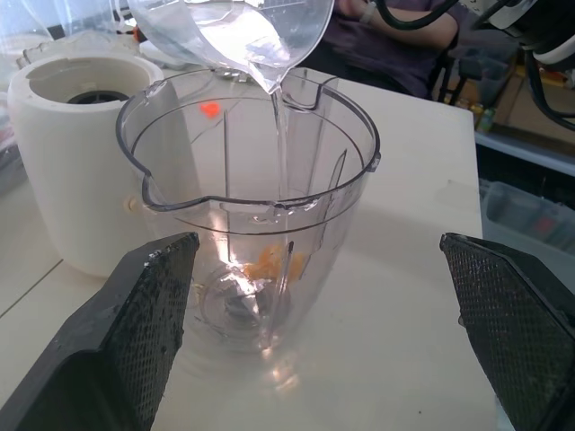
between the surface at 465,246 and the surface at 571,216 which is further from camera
That would be the surface at 571,216.
